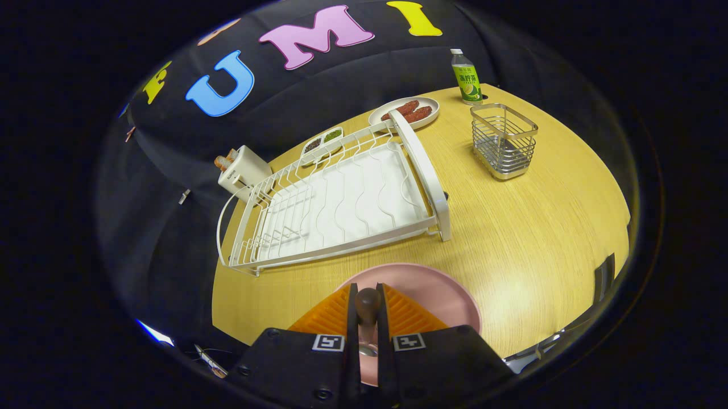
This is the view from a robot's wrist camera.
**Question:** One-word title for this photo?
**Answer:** Tabletop

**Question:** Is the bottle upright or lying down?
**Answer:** upright

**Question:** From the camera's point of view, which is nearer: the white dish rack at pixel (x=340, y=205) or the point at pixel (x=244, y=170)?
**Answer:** white dish rack

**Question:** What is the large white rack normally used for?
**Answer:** drying dishes

